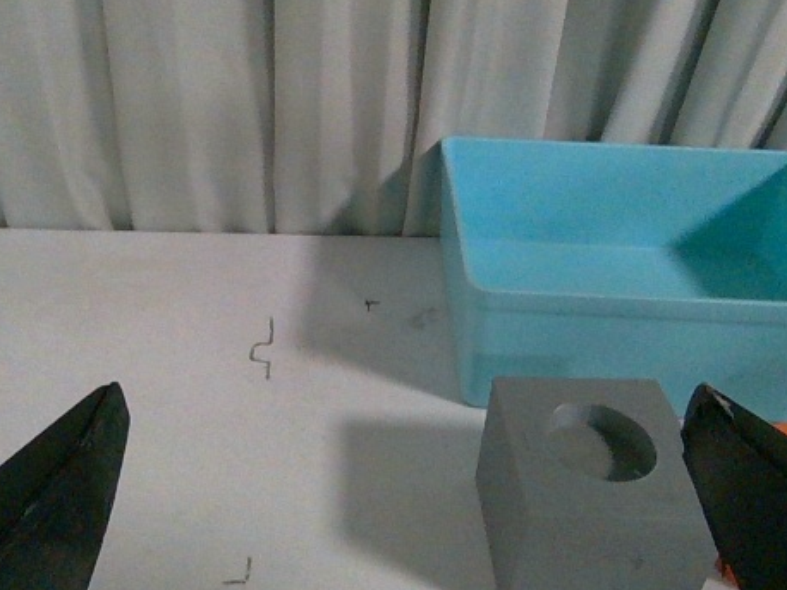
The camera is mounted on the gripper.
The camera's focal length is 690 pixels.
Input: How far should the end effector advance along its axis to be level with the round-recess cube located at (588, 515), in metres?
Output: About 0.121 m.
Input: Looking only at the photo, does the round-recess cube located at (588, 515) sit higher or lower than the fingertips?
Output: Lower.
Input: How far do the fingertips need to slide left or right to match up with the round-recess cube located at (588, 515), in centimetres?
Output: Right: 10.4 cm.
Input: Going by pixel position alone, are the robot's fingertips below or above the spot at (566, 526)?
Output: Above.
